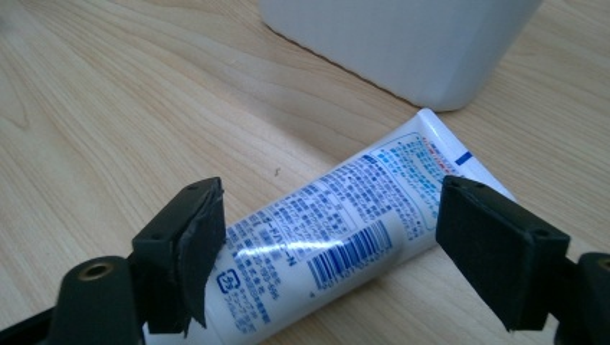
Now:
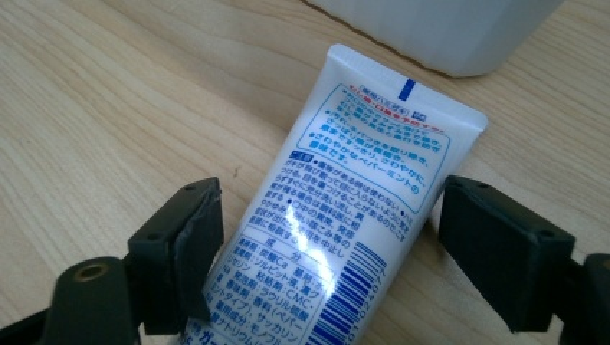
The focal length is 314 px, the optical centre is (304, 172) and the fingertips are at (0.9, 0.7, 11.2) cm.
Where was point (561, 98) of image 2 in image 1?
[513, 128]
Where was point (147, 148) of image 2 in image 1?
[212, 155]
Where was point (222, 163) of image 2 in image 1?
[266, 166]
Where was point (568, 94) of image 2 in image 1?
[518, 125]
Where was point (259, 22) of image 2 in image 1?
[294, 73]
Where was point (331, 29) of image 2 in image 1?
[346, 79]
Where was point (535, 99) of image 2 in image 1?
[495, 128]
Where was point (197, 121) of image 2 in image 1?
[248, 137]
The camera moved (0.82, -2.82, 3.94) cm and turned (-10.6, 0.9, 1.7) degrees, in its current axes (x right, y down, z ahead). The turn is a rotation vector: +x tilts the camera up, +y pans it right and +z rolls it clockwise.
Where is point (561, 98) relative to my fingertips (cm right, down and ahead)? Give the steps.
Match in image 1: (513, 128)
Lens distortion: small
With the camera's turn undone = (513, 128) rotated by (10.6, -0.9, -1.7) degrees = (513, 61)
Shift in x = 513 - 561 = -48 px
Pixels from centre = 513 - 304 = 209 px
Depth = (focal length * move right - pixels from centre * move ahead) / shift = (314 * 0.82 - 209 * 3.94) / (-48) = (257.48 - 823.46) / (-48) = -565.98 / (-48) = 11.8 cm
Right of the camera = (x - centre x) * depth / focal length = (561 - 304) * 11.8 / 314 = 9.7 cm
Down from the camera = (y - centre y) * depth / focal length = (98 - 172) * 11.8 / 314 = -2.8 cm
Offset = (right, down, depth) - fingertips = (9.7, -2.8, 11.8) - (0.9, 0.7, 11.2) = (8.8, -3.5, 0.6) cm
Would closing now pinch that exact spot? no
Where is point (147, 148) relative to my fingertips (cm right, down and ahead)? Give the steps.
Match in image 1: (212, 155)
Lens distortion: small
With the camera's turn undone = (212, 155) rotated by (10.6, -0.9, -1.7) degrees = (203, 98)
Shift in x = 203 - 147 = 56 px
Pixels from centre = 203 - 304 = -101 px
Depth = (focal length * move right - pixels from centre * move ahead) / shift = (314 * 0.82 - (-101) * 3.94) / 56 = (257.48 - (-397.94)) / 56 = 655.42 / 56 = 11.7 cm
Right of the camera = (x - centre x) * depth / focal length = (147 - 304) * 11.7 / 314 = -5.8 cm
Down from the camera = (y - centre y) * depth / focal length = (148 - 172) * 11.7 / 314 = -0.9 cm
Offset = (right, down, depth) - fingertips = (-5.8, -0.9, 11.7) - (0.9, 0.7, 11.2) = (-6.7, -1.6, 0.5) cm
Would closing now pinch that exact spot? no
